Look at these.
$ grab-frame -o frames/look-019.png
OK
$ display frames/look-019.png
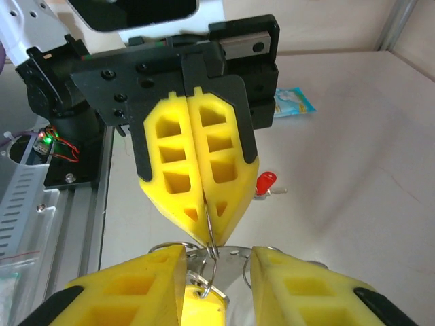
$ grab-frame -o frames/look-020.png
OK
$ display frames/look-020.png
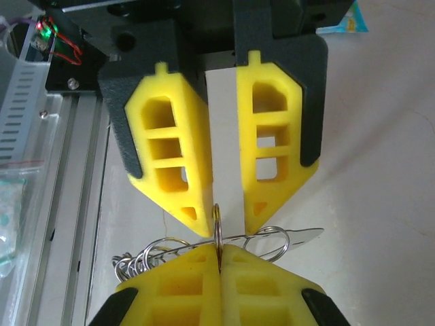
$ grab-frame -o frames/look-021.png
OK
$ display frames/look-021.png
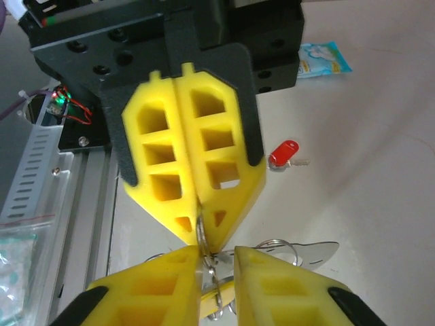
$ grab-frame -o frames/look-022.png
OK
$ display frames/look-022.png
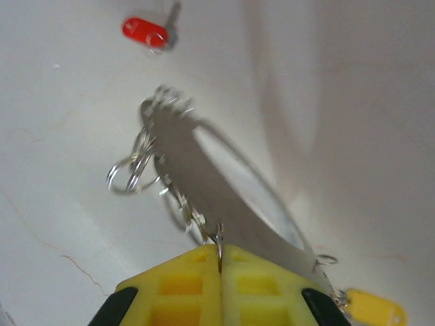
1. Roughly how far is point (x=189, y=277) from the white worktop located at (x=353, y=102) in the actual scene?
222 millimetres
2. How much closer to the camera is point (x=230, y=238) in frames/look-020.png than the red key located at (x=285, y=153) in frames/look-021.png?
75 millimetres
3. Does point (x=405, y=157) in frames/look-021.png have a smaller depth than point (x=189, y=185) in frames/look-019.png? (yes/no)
no
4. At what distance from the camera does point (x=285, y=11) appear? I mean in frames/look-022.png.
252 millimetres
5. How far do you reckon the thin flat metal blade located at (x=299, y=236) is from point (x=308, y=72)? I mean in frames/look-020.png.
236 millimetres
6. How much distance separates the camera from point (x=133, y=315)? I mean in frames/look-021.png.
60 millimetres
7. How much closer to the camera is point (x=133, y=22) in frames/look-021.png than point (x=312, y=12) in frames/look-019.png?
574 millimetres
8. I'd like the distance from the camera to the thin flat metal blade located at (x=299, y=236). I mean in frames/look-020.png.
280 millimetres
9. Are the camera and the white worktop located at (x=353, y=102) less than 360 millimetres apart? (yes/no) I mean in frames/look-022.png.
yes
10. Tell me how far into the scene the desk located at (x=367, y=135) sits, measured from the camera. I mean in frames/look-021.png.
365 millimetres
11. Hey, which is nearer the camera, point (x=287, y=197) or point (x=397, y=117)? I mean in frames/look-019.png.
point (x=287, y=197)
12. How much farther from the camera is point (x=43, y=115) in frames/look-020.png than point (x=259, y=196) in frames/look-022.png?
94 millimetres
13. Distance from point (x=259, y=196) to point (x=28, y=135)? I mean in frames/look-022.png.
217 millimetres
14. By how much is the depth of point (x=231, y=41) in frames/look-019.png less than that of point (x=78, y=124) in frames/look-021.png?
238 millimetres
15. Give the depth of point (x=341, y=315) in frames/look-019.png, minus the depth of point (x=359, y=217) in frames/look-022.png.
-156 millimetres
